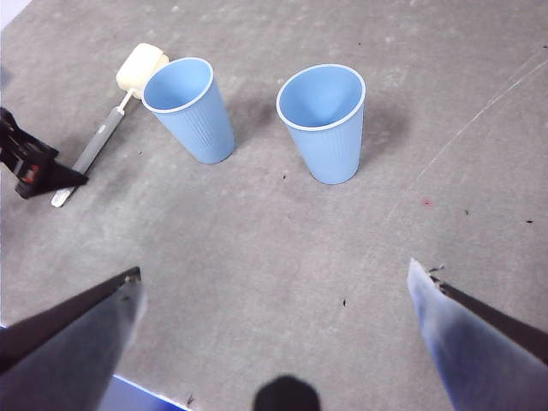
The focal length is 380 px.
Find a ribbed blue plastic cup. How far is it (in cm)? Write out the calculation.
Pixel: (320, 102)
Edge pixels: (314, 176), (323, 64)
Apparent span = sqrt((323 - 314)^2 + (176 - 64)^2) = 112 px
Physical span: about 11.3 cm
Distance = focal length * physical span / apparent span = 380 * 11.3 / 112 = 38.3 cm
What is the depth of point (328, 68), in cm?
37.1
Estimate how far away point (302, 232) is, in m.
0.405
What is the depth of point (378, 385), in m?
0.314
